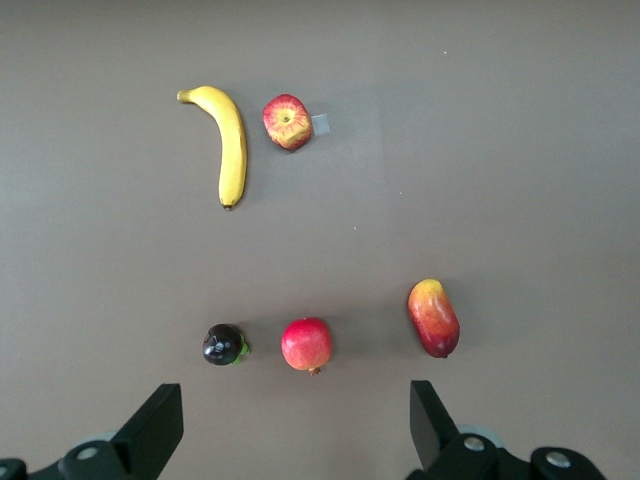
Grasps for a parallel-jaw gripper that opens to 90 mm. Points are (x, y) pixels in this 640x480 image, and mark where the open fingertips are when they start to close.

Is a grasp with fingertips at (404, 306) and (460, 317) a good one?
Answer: Yes

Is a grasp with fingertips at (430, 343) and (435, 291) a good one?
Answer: No

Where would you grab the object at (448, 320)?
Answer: [[407, 326], [458, 308]]

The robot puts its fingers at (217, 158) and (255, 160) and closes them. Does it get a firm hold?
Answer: Yes

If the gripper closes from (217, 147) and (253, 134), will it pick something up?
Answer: Yes

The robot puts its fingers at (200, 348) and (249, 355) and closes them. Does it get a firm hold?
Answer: Yes

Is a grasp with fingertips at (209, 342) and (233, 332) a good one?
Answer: No

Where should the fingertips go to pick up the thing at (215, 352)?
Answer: [[203, 326], [245, 357]]

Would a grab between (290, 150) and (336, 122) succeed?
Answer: No

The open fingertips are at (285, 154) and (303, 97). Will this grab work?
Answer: Yes

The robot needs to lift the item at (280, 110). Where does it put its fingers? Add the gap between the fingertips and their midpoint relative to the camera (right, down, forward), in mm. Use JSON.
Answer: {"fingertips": [[264, 138], [313, 109]], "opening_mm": 83, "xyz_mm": [-50, -176, 565]}

